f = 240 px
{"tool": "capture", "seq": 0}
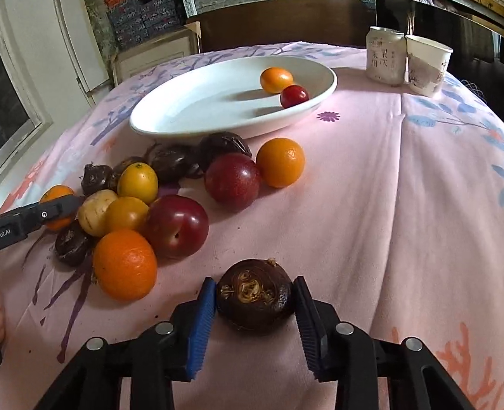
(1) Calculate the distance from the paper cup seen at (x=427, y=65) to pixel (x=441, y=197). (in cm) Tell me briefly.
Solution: Looks like 22.4 centimeters.
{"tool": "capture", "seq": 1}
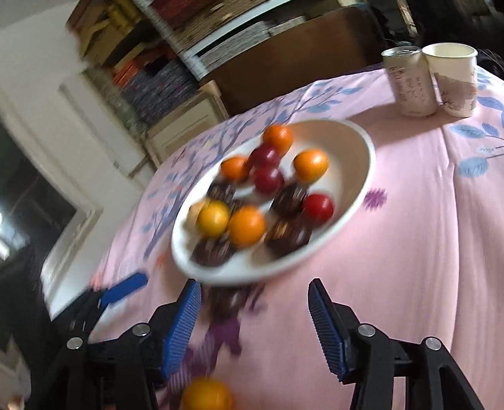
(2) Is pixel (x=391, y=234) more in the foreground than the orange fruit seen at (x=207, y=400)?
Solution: No.
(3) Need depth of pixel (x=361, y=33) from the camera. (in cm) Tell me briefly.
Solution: 75.5 centimeters.
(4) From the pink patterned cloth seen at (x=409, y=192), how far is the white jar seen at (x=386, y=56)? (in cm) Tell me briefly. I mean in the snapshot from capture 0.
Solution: Roughly 24.4 centimeters.
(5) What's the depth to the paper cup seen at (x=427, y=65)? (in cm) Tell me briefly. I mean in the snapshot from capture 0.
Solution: Estimated at 21.9 centimeters.
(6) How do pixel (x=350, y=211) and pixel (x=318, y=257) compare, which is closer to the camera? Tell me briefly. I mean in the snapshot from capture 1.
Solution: Pixel (x=350, y=211).
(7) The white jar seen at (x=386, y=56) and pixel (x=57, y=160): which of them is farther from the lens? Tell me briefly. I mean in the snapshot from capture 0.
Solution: The more distant is pixel (x=57, y=160).
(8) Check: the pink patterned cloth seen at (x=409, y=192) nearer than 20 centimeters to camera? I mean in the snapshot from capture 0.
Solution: Yes.
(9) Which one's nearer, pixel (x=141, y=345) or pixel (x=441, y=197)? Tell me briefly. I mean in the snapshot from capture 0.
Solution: Pixel (x=141, y=345), I think.
